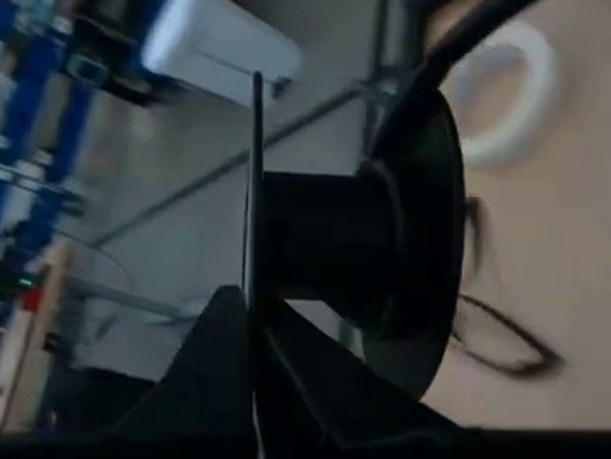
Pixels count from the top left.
Q1. What's the z-distance of the surface at [363, 2] from the camera, in feet? Answer in JSON.
A1. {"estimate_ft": 7.7}

Q2. What's the z-distance of the surface at [52, 341] from the camera, in feet? Answer in JSON.
A2. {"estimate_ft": 7.6}

Q3. What's the z-distance of the surface at [361, 64] from the camera, in feet? Answer in JSON.
A3. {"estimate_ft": 7.2}

Q4. What's the z-distance of the surface at [28, 249] from the camera, in feet? Answer in JSON.
A4. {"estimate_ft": 8.4}

Q5. What's the z-distance of the surface at [245, 31] from the camera, in feet? Answer in JSON.
A5. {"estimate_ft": 8.0}

Q6. What's the z-distance of the surface at [106, 16] from the camera, in feet? Answer in JSON.
A6. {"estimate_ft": 11.1}

